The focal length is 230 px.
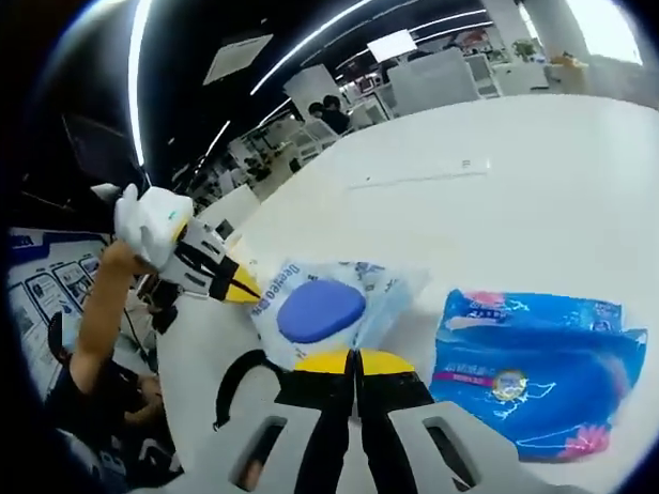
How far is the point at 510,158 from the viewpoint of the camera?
25.1 cm

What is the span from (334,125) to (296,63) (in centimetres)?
248.7

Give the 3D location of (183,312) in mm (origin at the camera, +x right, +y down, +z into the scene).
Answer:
(-405, 176, 510)

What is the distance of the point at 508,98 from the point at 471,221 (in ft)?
2.21

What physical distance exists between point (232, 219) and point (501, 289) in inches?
86.61

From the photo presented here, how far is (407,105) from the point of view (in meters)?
1.03

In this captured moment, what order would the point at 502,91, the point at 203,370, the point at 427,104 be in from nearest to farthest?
the point at 203,370 → the point at 427,104 → the point at 502,91

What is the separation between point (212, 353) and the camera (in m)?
0.30

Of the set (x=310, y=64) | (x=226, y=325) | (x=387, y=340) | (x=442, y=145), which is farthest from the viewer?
(x=310, y=64)

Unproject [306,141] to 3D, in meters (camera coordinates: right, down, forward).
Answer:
(-0.368, -1.575, 3.132)

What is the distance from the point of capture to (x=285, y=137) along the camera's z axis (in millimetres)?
4686

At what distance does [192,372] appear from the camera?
0.29 metres

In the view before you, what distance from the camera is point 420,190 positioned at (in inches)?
12.68

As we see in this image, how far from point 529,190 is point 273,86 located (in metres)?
5.38

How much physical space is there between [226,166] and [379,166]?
5.27m

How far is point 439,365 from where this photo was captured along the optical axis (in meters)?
0.12

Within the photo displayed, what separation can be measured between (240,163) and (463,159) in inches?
212.32

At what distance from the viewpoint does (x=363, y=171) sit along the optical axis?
1.679 feet

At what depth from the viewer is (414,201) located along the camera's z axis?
30.9 cm

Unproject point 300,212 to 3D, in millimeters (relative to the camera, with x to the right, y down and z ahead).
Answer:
(-70, -82, 533)

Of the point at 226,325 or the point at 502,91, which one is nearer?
the point at 226,325

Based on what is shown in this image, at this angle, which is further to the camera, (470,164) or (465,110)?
(465,110)

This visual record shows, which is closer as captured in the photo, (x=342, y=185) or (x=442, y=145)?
(x=442, y=145)
